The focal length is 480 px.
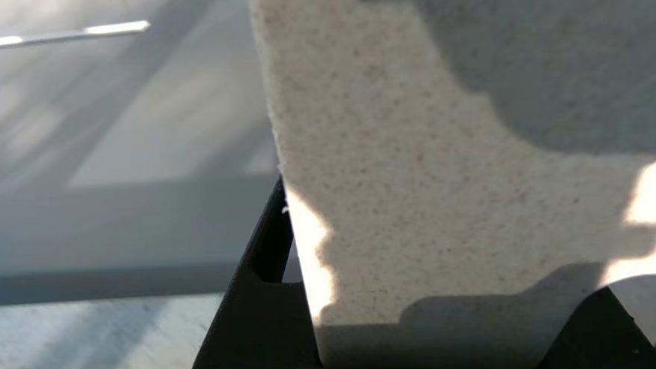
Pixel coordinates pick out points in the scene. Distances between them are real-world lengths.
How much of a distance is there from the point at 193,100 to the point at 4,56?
0.27 m

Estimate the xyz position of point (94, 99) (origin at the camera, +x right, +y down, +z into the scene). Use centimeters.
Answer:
(-17.5, -6.4, 36.7)

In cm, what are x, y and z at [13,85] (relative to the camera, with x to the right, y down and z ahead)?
(-26.6, -8.4, 41.5)

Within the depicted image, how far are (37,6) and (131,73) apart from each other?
36.6cm

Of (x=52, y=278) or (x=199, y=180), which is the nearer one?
(x=52, y=278)

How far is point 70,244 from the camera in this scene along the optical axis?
0.23 meters

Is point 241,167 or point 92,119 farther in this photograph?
point 92,119

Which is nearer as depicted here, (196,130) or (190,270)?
(190,270)

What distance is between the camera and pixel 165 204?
24.8cm

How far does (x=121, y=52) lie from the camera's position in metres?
0.45

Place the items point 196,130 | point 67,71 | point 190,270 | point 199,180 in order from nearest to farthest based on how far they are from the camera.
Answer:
point 190,270, point 199,180, point 196,130, point 67,71

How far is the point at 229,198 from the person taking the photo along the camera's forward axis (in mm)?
245

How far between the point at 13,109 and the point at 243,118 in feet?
0.64

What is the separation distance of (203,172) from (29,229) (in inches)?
3.45

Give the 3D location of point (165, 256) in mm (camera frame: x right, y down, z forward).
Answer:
(-71, 31, 217)

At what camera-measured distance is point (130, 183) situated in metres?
0.27

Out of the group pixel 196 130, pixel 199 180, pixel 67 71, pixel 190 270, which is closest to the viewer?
pixel 190 270

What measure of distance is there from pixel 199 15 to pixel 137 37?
71mm

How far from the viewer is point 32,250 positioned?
23.4 cm

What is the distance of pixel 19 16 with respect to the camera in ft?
2.03

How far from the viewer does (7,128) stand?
34.6 cm

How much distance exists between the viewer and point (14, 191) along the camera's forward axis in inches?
10.94
